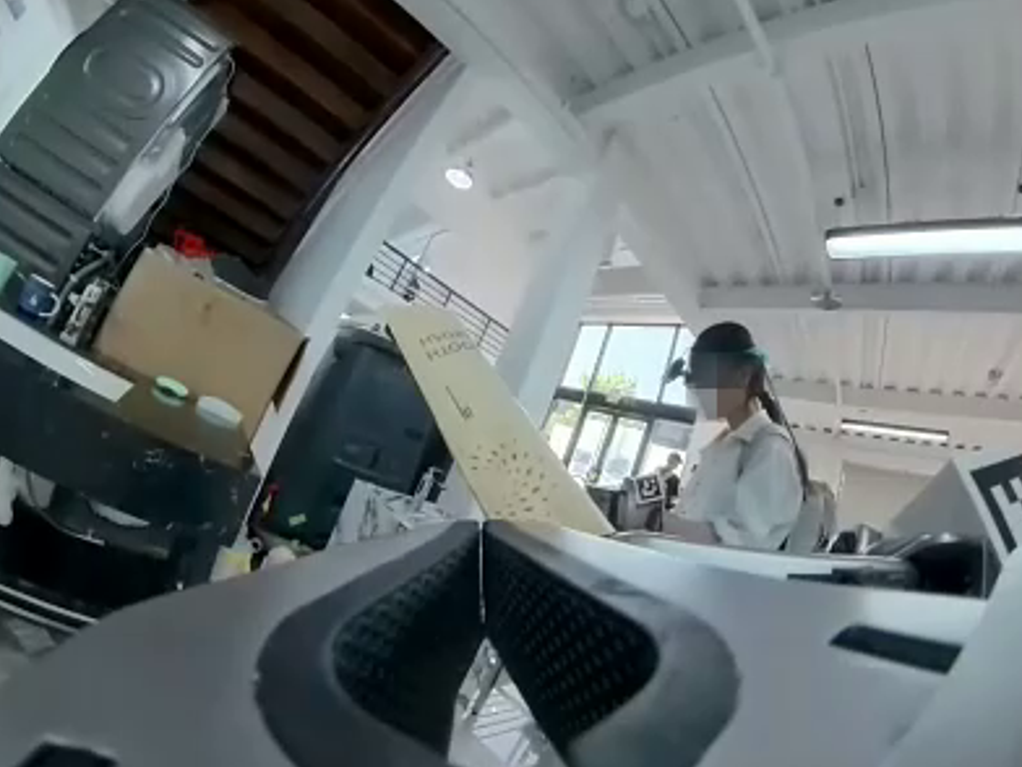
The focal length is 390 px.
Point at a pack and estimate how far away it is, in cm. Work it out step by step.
Pixel: (494, 439)
Edge pixels: (452, 454), (519, 405)
Span in pixels = √((519 - 452)² + (454 - 405)²) = 83 px
True span ≈ 3.8 cm
Distance from the camera = focal length · true span / span in pixels = 390 · 3.8 / 83 = 17.9 cm
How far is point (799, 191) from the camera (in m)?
1.75
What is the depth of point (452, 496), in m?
1.63
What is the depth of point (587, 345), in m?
4.50
